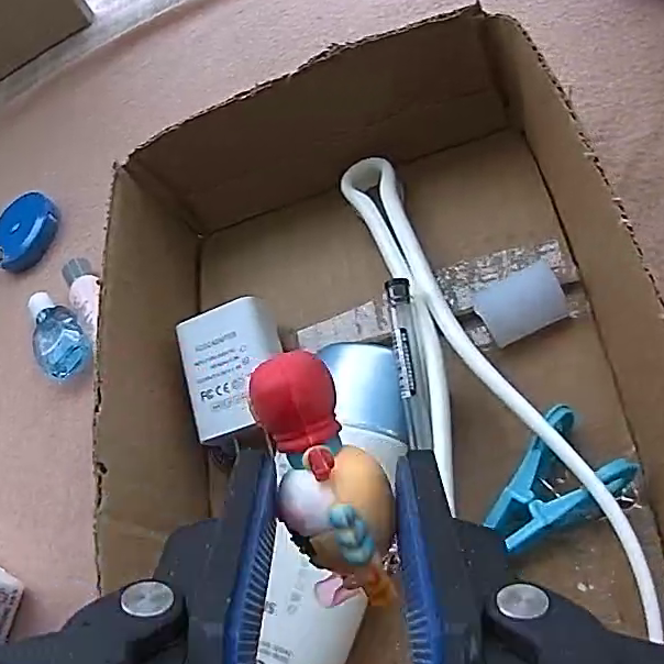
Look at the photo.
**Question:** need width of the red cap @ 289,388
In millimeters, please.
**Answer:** 15 mm.

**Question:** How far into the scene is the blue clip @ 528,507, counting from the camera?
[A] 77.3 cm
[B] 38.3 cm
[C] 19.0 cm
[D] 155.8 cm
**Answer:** [C] 19.0 cm

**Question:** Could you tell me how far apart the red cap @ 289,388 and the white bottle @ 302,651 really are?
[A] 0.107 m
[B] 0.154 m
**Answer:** [A] 0.107 m

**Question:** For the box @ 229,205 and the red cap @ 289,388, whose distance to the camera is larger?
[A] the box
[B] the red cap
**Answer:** [A] the box

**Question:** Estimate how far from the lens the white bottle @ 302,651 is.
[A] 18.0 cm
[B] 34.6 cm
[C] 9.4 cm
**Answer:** [A] 18.0 cm

